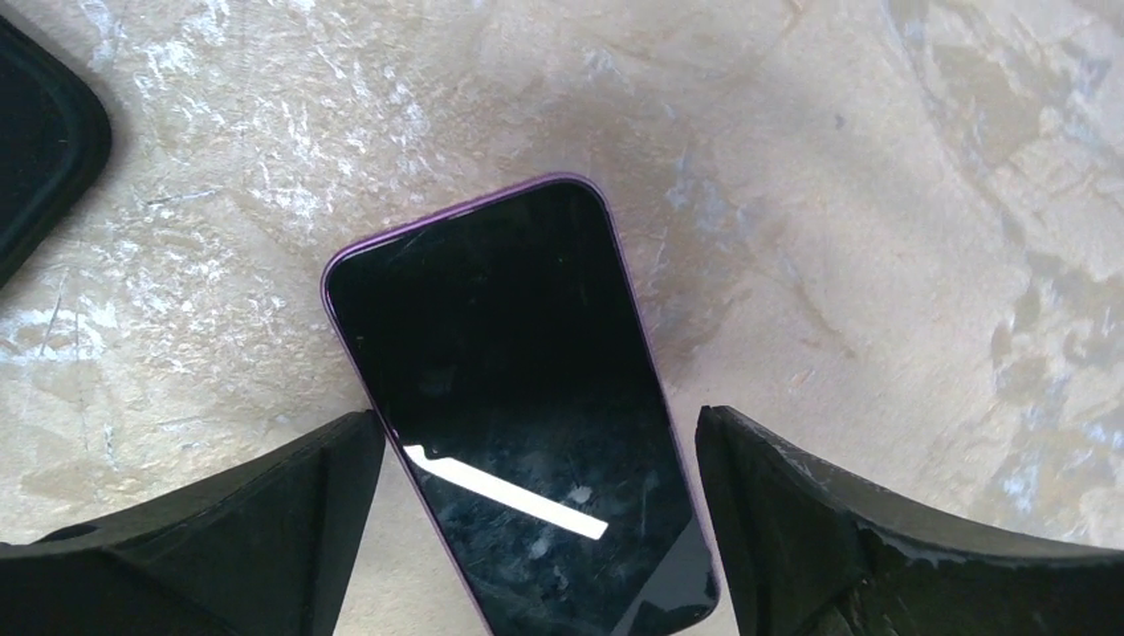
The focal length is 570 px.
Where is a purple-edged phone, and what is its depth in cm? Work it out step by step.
Location: (517, 399)
Edges: (405, 467), (661, 389)
Size in pixels = √((661 - 405)² + (467 - 389)²) = 268 px
Real size ≈ 6.9 cm
Depth = focal length × real size / size in pixels = 570 × 6.9 / 268 = 14.7 cm
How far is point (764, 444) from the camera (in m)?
0.111
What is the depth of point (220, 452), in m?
0.146
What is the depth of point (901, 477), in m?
0.189
